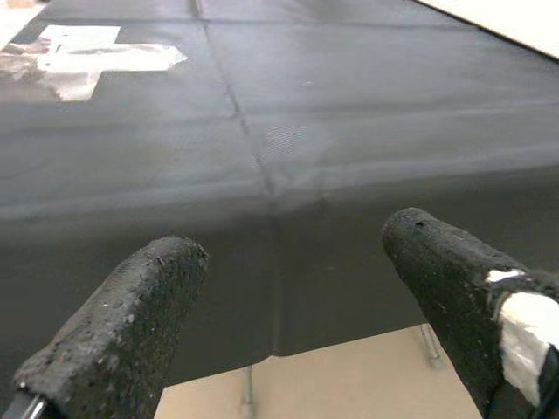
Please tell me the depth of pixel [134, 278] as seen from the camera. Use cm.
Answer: Approx. 7.1 cm
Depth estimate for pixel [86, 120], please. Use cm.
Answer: Approx. 18.8 cm
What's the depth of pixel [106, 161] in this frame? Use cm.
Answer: Approx. 16.2 cm
